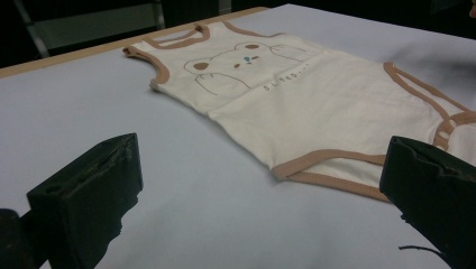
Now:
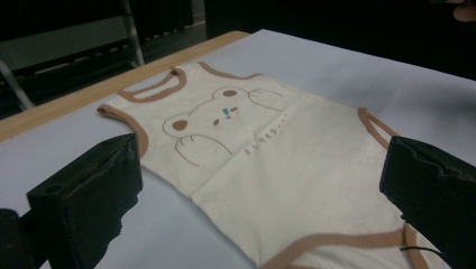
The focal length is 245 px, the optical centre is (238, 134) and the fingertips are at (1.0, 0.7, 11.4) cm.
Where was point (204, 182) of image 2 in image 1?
[222, 105]
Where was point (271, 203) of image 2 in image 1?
[287, 125]
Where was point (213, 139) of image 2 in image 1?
[233, 77]
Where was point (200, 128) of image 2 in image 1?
[220, 69]
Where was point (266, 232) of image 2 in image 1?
[282, 145]
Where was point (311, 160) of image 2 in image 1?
[332, 98]
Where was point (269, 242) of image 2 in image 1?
[284, 152]
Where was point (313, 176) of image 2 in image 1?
[333, 109]
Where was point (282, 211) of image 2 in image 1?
[299, 131]
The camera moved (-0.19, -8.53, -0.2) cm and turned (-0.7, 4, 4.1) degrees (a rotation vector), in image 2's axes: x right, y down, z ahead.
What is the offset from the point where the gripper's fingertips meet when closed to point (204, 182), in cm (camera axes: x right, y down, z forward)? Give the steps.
Match in image 1: (222, 105)
Lens distortion: small
Without the rotation = (222, 105) rotated by (0.7, -4, -4.1) degrees = (203, 104)
Shift in y = 104 - 182 = -78 px
Pixels from centre = 104 - 134 = -30 px
Depth = (focal length * move down - pixels from centre * move ahead) / shift = (245 * (-8.53) - (-30) * (-0.2)) / (-78) = (-2089.85 - 6) / (-78) = -2095.85 / (-78) = 26.9 cm
Right of the camera = (x - centre x) * depth / focal length = (204 - 238) * 26.9 / 245 = -3.7 cm
Down from the camera = (y - centre y) * depth / focal length = (182 - 134) * 26.9 / 245 = 5.3 cm
From the fingertips = (right, down, depth) - fingertips = (-3.7, 5.3, 26.9) - (1.0, 0.7, 11.4) = (-4.7, 4.6, 15.5) cm
Between the fingers? no
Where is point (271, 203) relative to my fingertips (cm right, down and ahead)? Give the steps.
Match in image 1: (287, 125)
Lens distortion: small
Without the rotation = (287, 125) rotated by (0.7, -4, -4.1) degrees = (269, 119)
Shift in y = 119 - 203 = -84 px
Pixels from centre = 119 - 134 = -15 px
Depth = (focal length * move down - pixels from centre * move ahead) / shift = (245 * (-8.53) - (-15) * (-0.2)) / (-84) = (-2089.85 - 3) / (-84) = -2092.85 / (-84) = 24.9 cm
Right of the camera = (x - centre x) * depth / focal length = (271 - 238) * 24.9 / 245 = 3.4 cm
Down from the camera = (y - centre y) * depth / focal length = (203 - 134) * 24.9 / 245 = 7.0 cm
From the fingertips = (right, down, depth) - fingertips = (3.4, 7.0, 24.9) - (1.0, 0.7, 11.4) = (2.4, 6.3, 13.5) cm
Between the fingers? no
